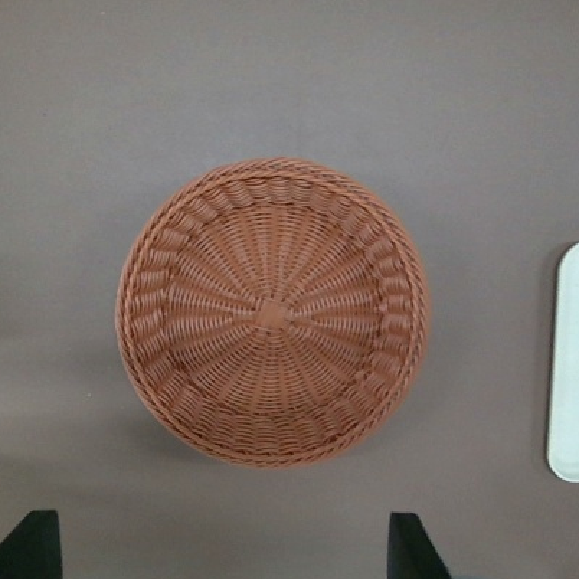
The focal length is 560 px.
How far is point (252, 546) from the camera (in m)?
0.627
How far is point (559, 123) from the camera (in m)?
0.552
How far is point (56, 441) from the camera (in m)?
0.596
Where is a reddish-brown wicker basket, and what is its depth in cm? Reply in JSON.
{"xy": [274, 301], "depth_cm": 56.5}
